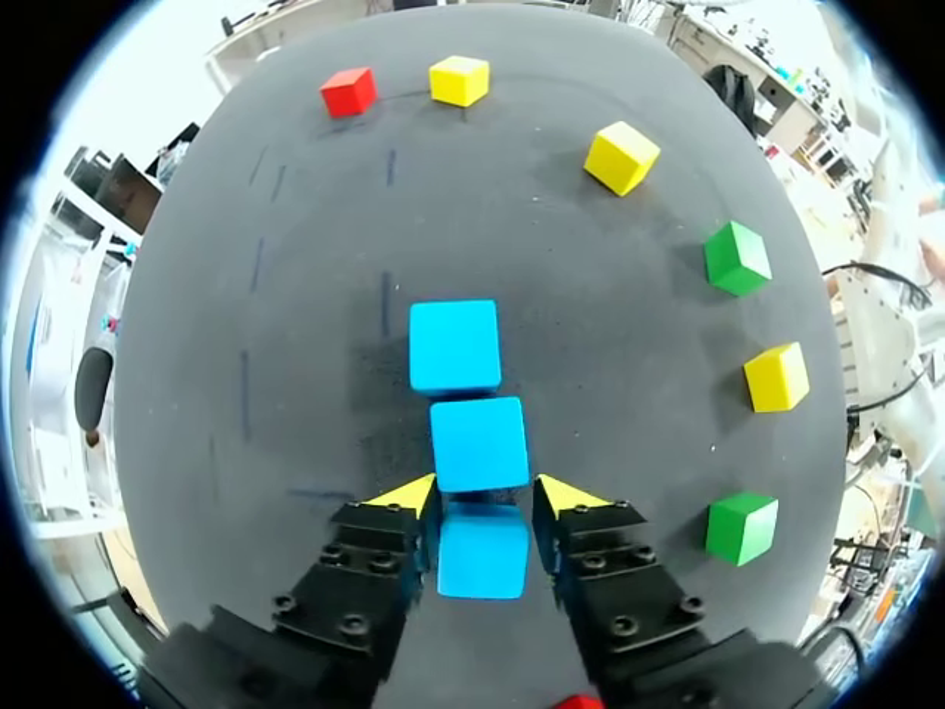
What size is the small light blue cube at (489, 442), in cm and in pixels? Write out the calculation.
True size ≈ 2.9 cm
Endpoints: (434, 449), (524, 439)
Size in pixels = sqrt((524 - 434)^2 + (449 - 439)^2) = 91 px
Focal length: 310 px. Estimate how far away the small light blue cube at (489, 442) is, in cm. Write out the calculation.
Depth = focal length * true size / size in pixels = 310 * 2.9 / 91 = 9.9 cm
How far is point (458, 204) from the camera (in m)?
0.146
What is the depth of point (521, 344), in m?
0.134
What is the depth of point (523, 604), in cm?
11.1
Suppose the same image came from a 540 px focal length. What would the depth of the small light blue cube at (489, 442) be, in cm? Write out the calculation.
Depth = focal length * true size / size in pixels = 540 * 2.9 / 91 = 17.2 cm
